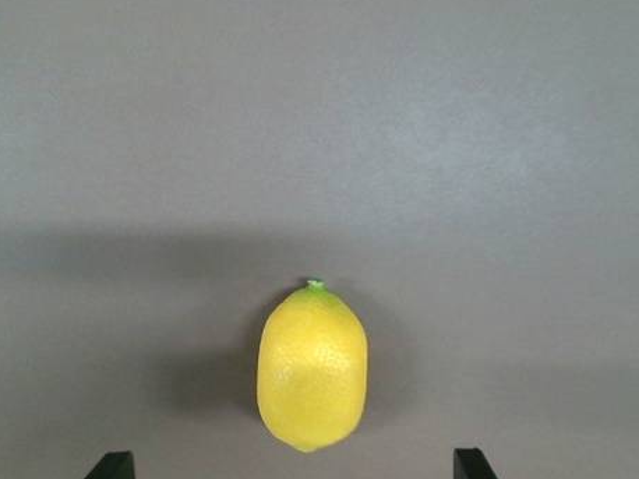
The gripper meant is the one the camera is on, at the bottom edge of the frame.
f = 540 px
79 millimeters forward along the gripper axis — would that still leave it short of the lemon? Yes
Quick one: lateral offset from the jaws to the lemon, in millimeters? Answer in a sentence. It comes to 4 millimeters to the right.
